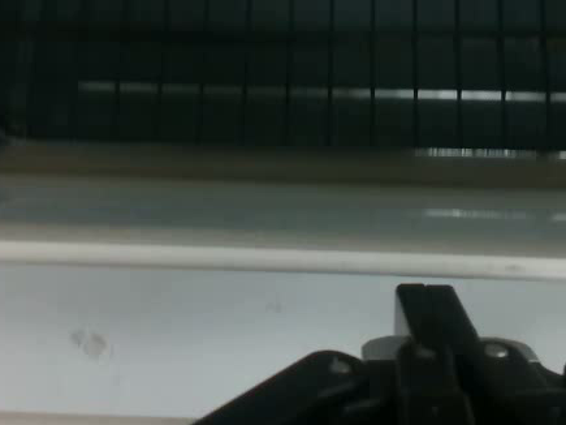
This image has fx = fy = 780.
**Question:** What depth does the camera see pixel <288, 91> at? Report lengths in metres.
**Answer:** Pixel <288, 91> sits 0.460 metres from the camera.

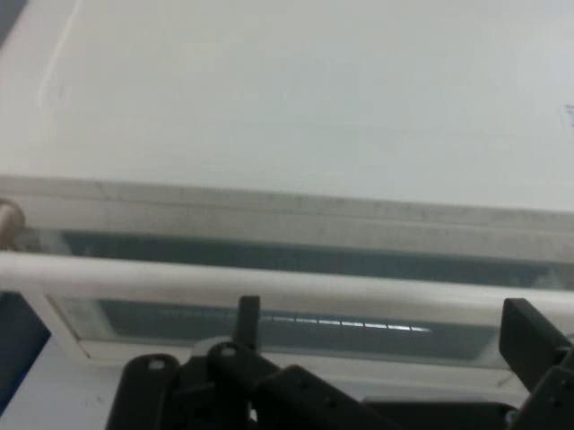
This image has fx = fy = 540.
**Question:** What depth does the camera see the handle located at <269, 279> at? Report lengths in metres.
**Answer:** The handle located at <269, 279> sits 0.301 metres from the camera.

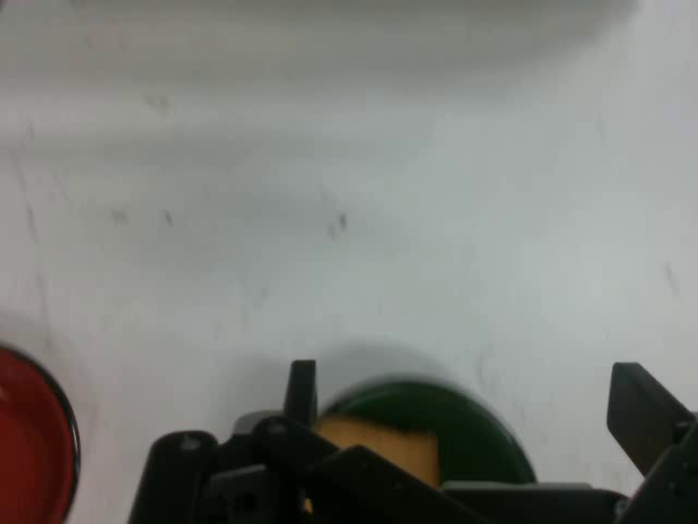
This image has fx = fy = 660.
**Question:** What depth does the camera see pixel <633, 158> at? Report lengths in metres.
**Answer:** Pixel <633, 158> sits 0.496 metres from the camera.

